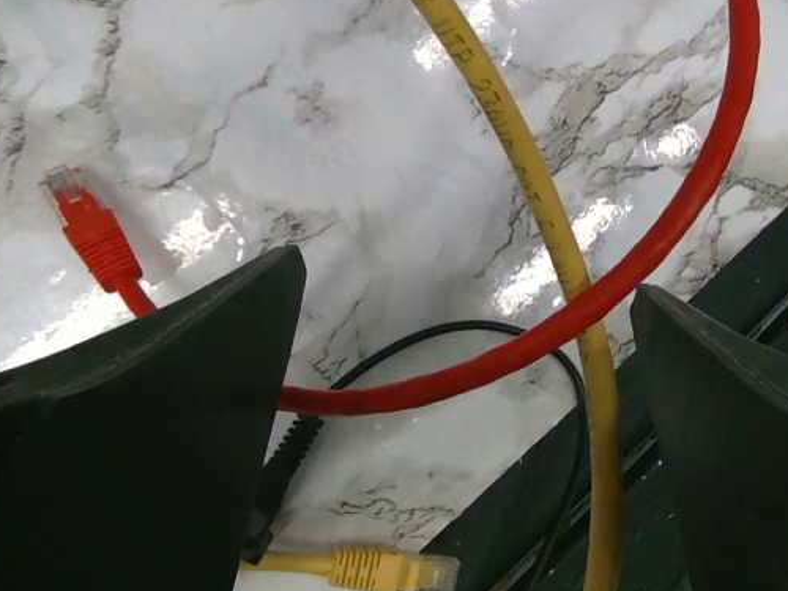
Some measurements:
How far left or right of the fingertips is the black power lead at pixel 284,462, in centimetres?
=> left: 5.6 cm
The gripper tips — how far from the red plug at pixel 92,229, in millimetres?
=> 116 mm
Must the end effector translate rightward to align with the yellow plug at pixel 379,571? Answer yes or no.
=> no
